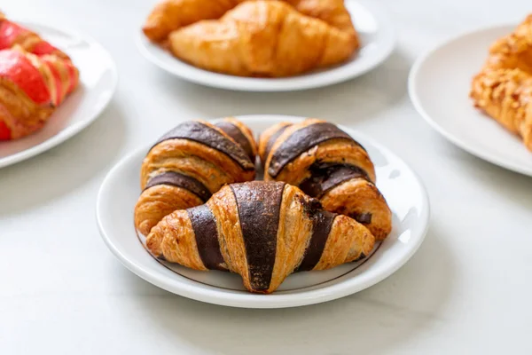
### The white ceramic plate seen at x=293, y=286 vs the chocolate-striped croissant seen at x=260, y=234: which is larger in real life?
white ceramic plate

